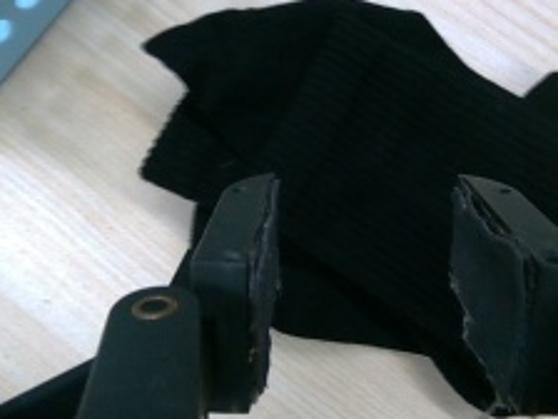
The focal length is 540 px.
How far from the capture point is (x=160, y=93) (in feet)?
0.656

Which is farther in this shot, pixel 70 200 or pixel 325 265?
pixel 70 200

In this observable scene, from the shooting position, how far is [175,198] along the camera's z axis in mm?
197

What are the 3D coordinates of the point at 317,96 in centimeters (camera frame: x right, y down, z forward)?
(1.2, -3.5, 16.5)

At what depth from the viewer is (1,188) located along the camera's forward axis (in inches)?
7.87

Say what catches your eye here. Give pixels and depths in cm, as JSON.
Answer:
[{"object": "black sock", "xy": [377, 153], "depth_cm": 16.8}]

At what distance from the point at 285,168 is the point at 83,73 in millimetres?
90

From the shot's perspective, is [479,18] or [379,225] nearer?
[379,225]

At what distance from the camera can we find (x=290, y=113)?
16.5 centimetres

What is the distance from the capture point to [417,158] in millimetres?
170

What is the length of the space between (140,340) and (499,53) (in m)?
0.180

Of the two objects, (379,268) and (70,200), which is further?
(70,200)

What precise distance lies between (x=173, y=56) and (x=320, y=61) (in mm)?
45

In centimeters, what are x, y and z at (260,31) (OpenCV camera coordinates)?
(-0.6, -5.5, 16.6)

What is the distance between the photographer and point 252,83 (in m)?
0.166

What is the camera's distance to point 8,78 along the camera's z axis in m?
0.203

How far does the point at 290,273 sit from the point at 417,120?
0.210ft

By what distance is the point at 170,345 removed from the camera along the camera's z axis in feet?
0.212
